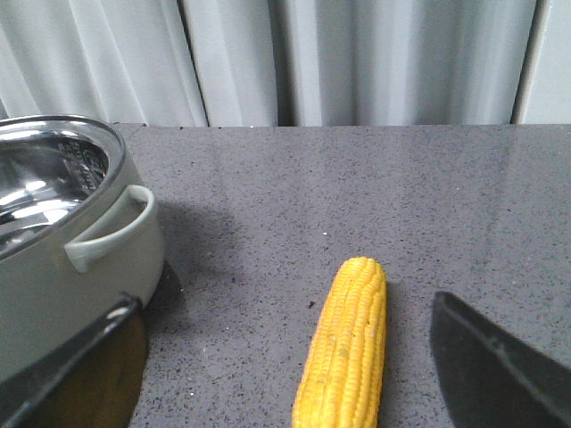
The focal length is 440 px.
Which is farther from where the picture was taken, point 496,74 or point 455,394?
point 496,74

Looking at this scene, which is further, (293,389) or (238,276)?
(238,276)

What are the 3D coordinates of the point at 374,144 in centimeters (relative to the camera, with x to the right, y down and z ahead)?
(11.6, -8.3, 59.5)

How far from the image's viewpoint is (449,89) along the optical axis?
24.40 inches

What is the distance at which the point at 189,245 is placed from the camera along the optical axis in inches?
17.99

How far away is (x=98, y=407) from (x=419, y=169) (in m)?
0.498

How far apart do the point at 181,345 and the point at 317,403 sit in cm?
14.3

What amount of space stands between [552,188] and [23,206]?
550 millimetres

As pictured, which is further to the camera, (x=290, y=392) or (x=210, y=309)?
(x=210, y=309)

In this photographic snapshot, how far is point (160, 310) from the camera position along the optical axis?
388 millimetres

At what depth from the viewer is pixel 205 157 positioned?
608 millimetres

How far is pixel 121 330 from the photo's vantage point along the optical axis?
87 mm

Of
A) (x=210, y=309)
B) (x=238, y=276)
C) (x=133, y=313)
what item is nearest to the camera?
(x=133, y=313)

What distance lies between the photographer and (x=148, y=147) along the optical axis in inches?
25.42

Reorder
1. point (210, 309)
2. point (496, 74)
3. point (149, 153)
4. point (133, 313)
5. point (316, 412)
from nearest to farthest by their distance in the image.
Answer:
1. point (133, 313)
2. point (316, 412)
3. point (210, 309)
4. point (496, 74)
5. point (149, 153)

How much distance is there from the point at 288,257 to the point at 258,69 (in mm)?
322

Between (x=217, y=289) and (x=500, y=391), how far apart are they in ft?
1.134

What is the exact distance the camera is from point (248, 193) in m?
0.527

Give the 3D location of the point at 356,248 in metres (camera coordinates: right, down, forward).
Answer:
(0.066, 0.043, 0.429)

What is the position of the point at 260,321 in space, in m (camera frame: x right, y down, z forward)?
(-0.024, 0.098, 0.367)

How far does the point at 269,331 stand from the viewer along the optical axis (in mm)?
358

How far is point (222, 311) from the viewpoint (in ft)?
1.248

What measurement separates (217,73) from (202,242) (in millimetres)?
294
